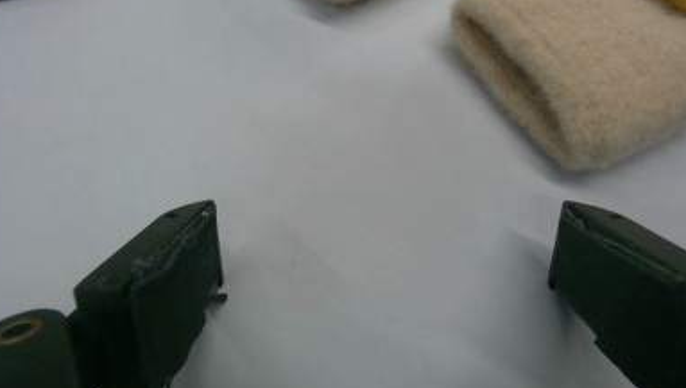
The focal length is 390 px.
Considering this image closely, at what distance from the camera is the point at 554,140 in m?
0.112

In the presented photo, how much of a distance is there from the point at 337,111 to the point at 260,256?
54 mm

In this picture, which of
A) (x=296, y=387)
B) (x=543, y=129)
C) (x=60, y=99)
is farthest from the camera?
(x=60, y=99)

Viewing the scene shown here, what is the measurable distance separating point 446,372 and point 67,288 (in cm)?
10.1

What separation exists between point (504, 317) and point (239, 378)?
0.067 m

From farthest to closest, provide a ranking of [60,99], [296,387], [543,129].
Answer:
[60,99] > [543,129] > [296,387]

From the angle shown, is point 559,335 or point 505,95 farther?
point 505,95

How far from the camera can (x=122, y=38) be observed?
14.9 centimetres

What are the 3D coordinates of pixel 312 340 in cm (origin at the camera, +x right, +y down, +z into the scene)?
(-0.7, 3.6, 9.6)

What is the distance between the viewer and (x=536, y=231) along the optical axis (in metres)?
0.108

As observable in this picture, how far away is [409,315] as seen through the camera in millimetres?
98

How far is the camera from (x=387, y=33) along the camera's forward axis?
0.146 metres

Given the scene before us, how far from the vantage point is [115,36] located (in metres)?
0.150

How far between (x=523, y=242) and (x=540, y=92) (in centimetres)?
4.6

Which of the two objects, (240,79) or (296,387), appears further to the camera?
(240,79)

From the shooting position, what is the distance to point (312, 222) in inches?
4.35

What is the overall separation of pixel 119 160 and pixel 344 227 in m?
0.075

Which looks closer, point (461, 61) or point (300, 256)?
point (300, 256)

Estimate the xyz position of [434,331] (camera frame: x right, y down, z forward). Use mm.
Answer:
(23, 34, 96)

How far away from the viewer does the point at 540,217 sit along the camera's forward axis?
0.110 metres

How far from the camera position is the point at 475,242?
0.107 metres

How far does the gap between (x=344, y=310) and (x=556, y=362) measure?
5.3 cm

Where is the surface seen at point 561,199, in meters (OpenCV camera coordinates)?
(0.064, 0.002, 0.112)
